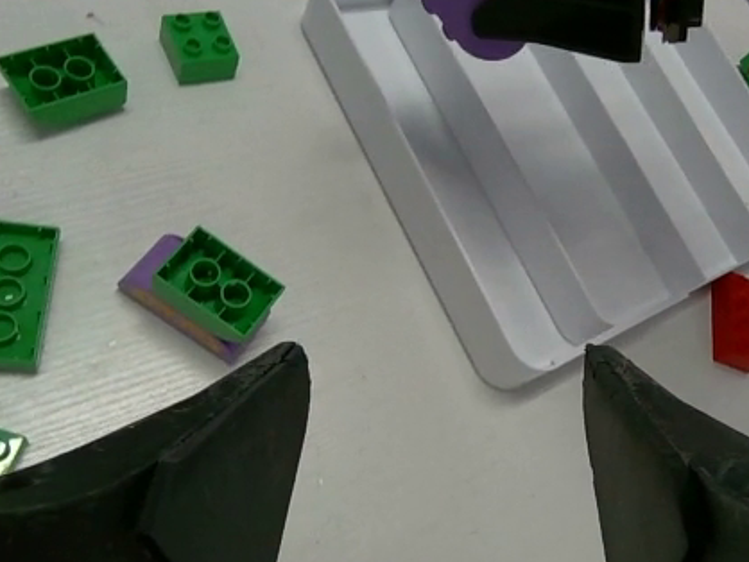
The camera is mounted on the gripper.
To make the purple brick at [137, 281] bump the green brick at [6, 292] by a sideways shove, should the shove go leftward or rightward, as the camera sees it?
Leftward
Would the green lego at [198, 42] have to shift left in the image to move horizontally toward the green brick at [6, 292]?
Yes
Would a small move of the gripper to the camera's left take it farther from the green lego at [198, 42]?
No
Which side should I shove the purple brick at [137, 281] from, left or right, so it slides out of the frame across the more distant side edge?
Left
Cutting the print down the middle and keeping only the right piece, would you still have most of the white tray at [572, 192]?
Yes
